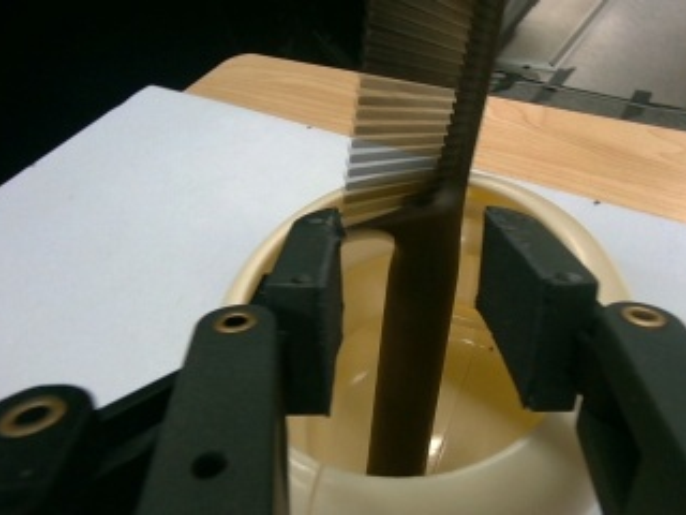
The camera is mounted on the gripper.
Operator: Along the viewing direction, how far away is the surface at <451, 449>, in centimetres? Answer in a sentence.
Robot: From the lens, the surface at <451, 449> is about 17.6 centimetres away.
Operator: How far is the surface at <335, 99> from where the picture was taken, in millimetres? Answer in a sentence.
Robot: The surface at <335, 99> lies at roughly 393 millimetres from the camera.
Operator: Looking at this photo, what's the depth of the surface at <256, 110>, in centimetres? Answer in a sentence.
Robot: Looking through the camera, the surface at <256, 110> is about 37.1 centimetres away.
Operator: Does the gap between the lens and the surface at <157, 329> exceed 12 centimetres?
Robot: Yes
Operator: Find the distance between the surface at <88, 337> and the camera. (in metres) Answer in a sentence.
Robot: In this image, the depth of the surface at <88, 337> is roughly 0.257 metres.
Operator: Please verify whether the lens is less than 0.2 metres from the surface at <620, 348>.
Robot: Yes
